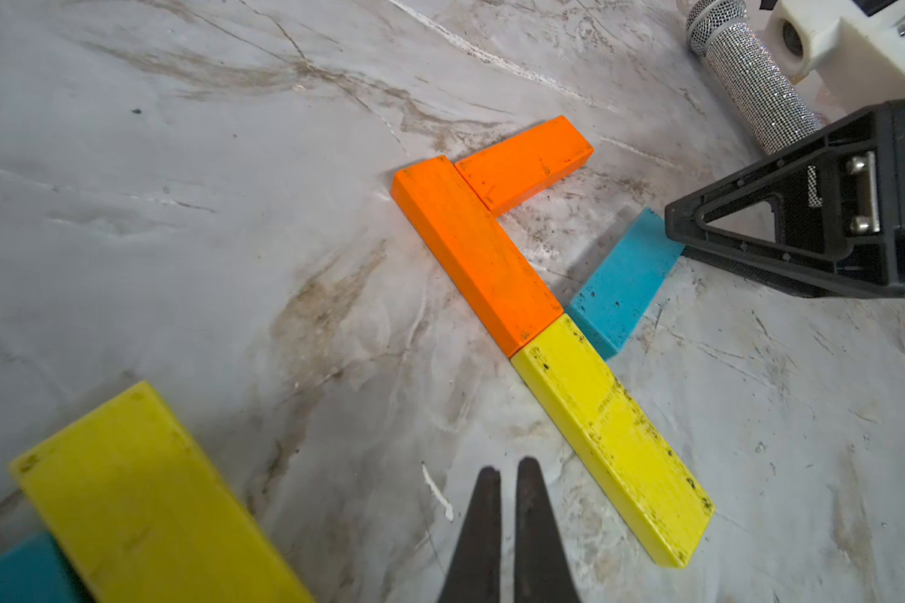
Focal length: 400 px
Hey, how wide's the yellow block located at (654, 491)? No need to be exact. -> 3cm
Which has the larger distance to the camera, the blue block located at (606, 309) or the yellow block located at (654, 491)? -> the blue block
